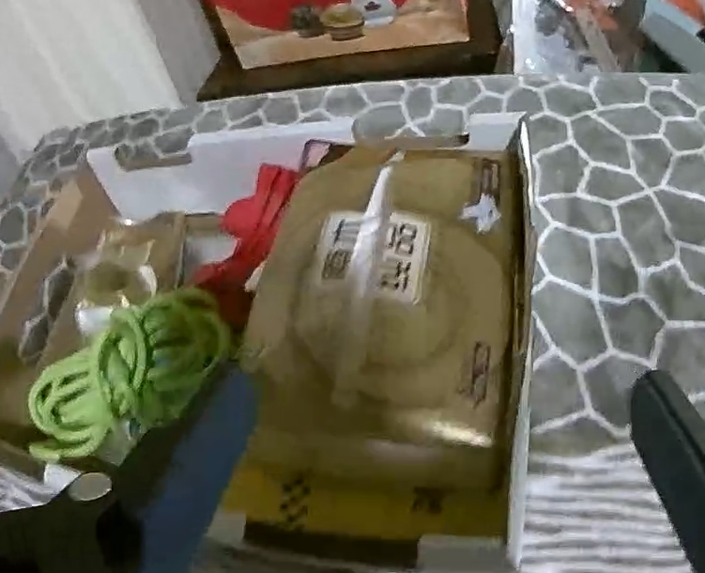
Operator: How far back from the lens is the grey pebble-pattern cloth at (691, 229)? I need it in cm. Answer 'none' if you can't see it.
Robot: 24.3 centimeters
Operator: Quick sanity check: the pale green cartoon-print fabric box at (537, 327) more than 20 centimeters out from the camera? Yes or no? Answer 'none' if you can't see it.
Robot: none
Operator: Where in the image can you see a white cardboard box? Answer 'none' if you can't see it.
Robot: (521, 342)
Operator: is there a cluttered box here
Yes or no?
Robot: yes
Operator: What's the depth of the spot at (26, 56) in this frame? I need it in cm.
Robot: 47.7 centimeters
